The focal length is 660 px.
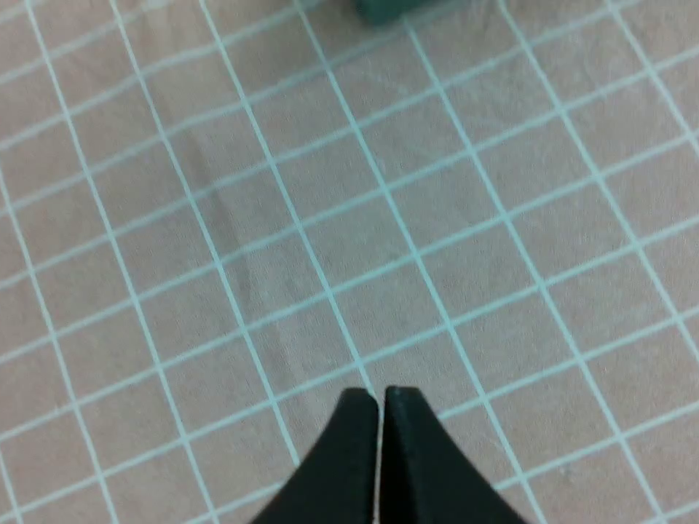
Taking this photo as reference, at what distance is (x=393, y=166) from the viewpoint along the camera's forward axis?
33.5 cm

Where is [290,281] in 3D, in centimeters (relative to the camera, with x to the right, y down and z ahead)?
(-3.0, 1.0, 33.3)

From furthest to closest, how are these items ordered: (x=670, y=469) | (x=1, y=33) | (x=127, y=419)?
(x=1, y=33) > (x=127, y=419) > (x=670, y=469)

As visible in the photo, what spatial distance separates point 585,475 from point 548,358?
0.178 feet

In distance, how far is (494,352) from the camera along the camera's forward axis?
31.1cm

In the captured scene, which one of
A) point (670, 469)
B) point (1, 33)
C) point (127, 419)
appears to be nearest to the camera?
point (670, 469)

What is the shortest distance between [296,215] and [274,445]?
0.115 m

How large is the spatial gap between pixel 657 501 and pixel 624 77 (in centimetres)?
20.1

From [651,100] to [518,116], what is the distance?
2.50 inches

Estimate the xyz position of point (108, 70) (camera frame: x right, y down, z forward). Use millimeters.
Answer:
(-134, -107, 373)

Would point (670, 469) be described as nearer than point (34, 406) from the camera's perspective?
Yes

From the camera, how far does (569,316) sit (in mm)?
309

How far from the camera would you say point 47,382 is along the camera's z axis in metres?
0.344

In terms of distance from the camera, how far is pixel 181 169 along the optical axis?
13.94 inches

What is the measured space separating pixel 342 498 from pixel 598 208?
271mm

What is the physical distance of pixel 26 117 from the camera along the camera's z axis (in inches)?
14.79

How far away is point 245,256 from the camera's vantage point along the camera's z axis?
1.113 feet

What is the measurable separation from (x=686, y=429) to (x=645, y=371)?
3.0 cm

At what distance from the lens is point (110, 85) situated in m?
0.371

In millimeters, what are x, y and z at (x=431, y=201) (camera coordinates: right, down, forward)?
(41, -31, 329)

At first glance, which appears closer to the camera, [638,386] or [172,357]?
[638,386]

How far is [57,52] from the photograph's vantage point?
14.99 inches

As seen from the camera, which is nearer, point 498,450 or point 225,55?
point 498,450
